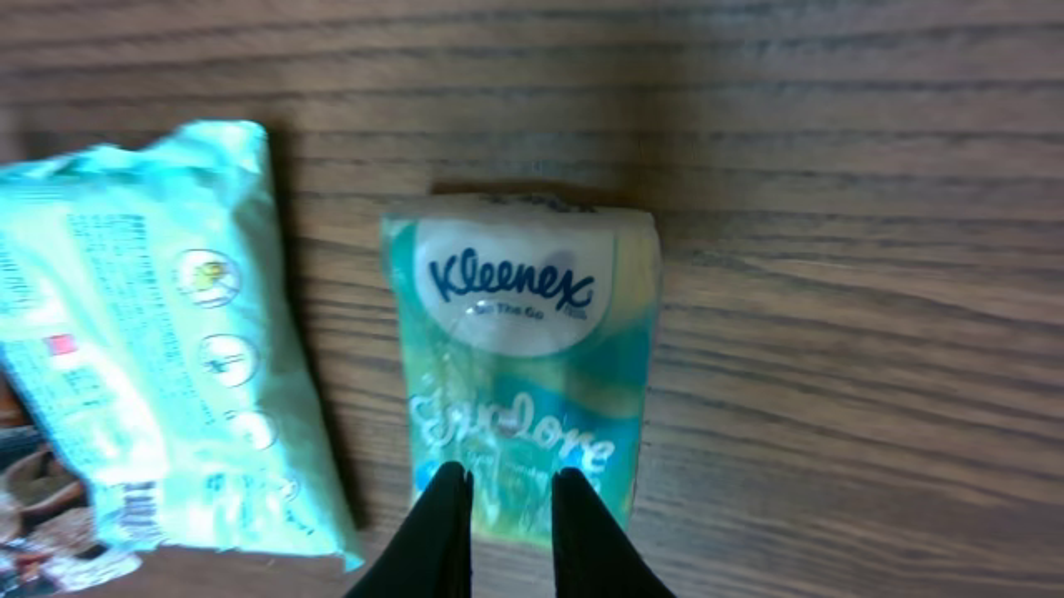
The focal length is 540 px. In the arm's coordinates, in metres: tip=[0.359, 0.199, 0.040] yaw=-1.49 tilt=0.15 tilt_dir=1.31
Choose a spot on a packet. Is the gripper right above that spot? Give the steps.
Packet: pixel (153, 354)
Where the gripper would land: (536, 445)
Error right in the picture ≈ -0.088 m
Error up in the picture ≈ 0.010 m
Picture right, in the arm's axes = (cos(yaw), sin(yaw)) = (cos(-1.49), sin(-1.49)) = (0.081, -0.997)
Picture up, in the arm's axes = (-sin(yaw), cos(yaw)) = (0.997, 0.081)
Move = error right * picture right + error up * picture up = -0.088 * (0.081, -0.997) + 0.010 * (0.997, 0.081) = (0.003, 0.089) m
Target = tip + move = (0.359, 0.199) + (0.003, 0.089) = (0.362, 0.288) m
Distance to move = sqrt(0.003^2 + 0.089^2) = 0.089 m
Lined up (within 0.02 m)? 0.089 >= 0.02, so no
